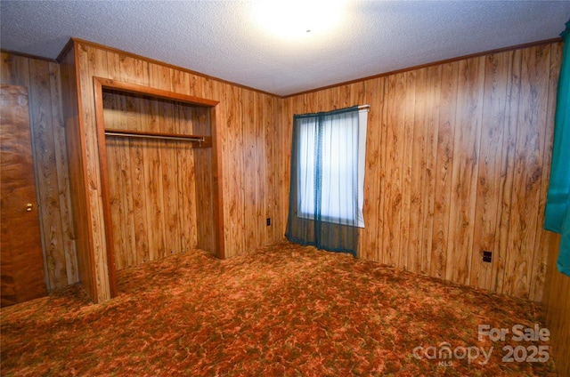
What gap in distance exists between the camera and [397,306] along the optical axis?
2.27 metres

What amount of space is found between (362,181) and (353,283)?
1.33m

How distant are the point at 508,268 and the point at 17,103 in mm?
5008

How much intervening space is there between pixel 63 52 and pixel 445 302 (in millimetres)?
4370

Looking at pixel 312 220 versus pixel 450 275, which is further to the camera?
pixel 312 220

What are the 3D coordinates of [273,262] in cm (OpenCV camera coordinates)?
(-15, 101, 329)

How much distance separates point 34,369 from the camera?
63.4 inches

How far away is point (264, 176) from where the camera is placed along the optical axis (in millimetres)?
3939

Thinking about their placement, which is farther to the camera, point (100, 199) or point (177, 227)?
point (177, 227)

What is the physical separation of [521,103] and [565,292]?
1.67 meters

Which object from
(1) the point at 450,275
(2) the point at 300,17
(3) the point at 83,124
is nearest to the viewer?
(2) the point at 300,17

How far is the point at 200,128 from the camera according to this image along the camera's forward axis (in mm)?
3506

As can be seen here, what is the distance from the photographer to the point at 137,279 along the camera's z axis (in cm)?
281

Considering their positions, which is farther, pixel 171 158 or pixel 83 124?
pixel 171 158

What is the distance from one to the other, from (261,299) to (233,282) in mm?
494

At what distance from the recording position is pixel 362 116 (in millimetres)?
3244

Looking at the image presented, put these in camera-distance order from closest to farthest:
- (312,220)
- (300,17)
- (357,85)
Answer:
(300,17) → (357,85) → (312,220)

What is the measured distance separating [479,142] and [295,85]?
2328 mm

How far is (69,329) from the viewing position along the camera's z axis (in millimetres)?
1994

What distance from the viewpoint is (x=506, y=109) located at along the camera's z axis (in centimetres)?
236

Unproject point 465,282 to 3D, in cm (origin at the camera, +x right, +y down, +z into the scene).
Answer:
(196, 102, 264)

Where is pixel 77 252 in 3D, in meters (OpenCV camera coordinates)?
(-2.31, 0.71, 2.72)

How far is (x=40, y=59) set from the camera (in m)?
2.46
